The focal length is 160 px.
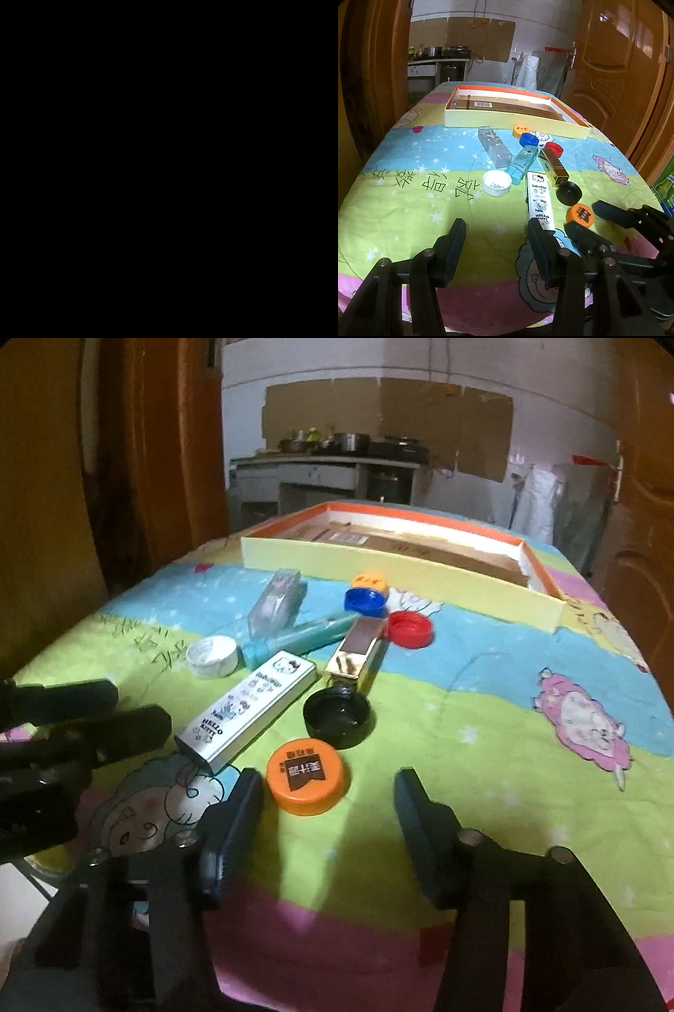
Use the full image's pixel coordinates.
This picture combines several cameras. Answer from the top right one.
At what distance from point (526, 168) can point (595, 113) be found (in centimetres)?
82.5

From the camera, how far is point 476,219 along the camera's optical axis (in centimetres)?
13.4

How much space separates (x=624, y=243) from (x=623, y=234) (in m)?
0.013

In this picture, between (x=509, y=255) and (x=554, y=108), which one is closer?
(x=509, y=255)

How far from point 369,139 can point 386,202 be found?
0.138 metres

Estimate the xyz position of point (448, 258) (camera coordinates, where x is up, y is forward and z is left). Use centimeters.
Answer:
(-4.7, 7.0, 3.0)

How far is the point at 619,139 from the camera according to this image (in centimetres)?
59.5

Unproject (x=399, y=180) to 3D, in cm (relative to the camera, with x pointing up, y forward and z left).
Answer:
(-1.2, 14.5, 11.6)

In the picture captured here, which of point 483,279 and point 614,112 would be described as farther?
point 614,112

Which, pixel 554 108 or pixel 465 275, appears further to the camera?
pixel 554 108

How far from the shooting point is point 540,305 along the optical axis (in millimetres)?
84

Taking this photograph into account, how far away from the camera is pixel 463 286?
8.7cm

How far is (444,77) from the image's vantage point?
1503 millimetres

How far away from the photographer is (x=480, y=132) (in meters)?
0.232

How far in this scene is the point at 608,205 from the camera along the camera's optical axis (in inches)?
5.87

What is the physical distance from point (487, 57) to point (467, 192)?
2.210m

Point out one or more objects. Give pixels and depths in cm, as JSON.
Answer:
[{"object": "cartoon-print tablecloth", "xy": [409, 207], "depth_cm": 12.6}, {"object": "white Hello Kitty box", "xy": [539, 202], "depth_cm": 15.2}, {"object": "black cap", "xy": [569, 193], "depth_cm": 16.9}]

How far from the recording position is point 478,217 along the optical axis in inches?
5.37
